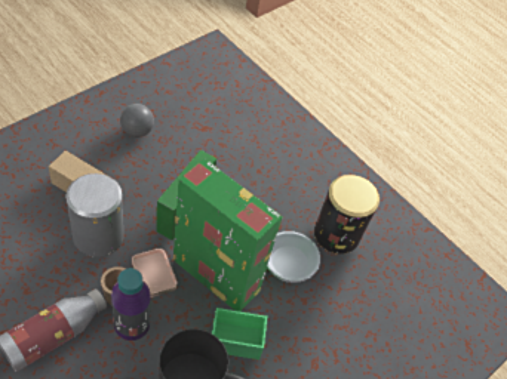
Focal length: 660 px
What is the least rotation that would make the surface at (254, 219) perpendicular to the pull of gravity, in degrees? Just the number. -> 0
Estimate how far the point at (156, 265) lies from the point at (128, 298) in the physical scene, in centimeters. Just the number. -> 15.6
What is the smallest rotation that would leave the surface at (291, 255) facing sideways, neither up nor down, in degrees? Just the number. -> 89
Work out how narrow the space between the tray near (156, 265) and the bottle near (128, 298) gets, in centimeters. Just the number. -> 2.2
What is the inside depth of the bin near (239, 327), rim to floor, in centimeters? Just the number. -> 3.8
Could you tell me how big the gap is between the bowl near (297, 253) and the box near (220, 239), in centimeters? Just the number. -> 2.7
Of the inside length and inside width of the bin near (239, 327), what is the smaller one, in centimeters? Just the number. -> 4.2
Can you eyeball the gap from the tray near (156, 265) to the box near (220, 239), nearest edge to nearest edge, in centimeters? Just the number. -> 0.9
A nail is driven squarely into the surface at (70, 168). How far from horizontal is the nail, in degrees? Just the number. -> 89
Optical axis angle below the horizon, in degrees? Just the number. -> 52
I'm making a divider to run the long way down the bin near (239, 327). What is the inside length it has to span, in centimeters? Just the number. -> 6.5
